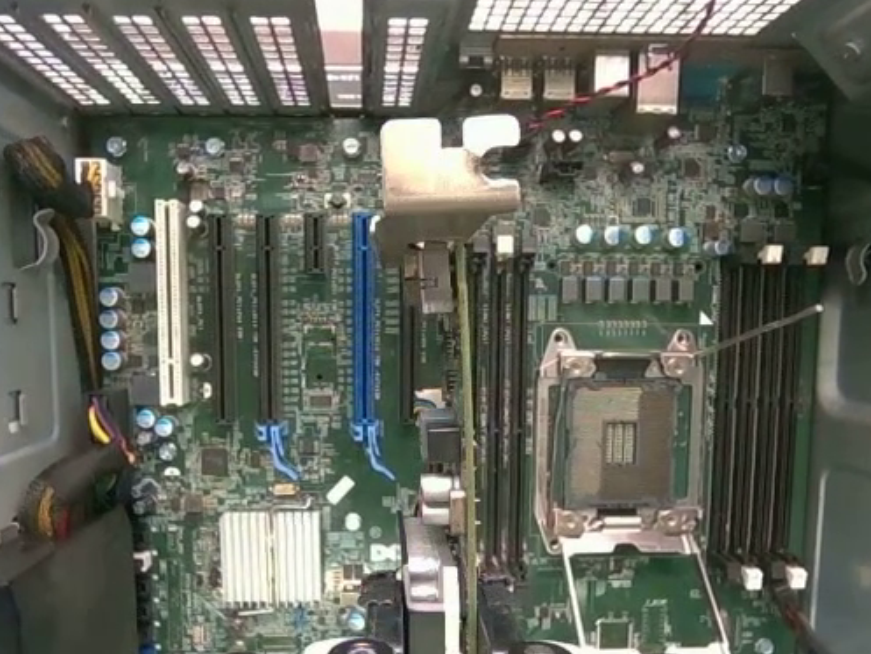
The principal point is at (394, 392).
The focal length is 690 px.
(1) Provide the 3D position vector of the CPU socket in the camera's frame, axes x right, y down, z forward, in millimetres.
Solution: [101, 10, 310]
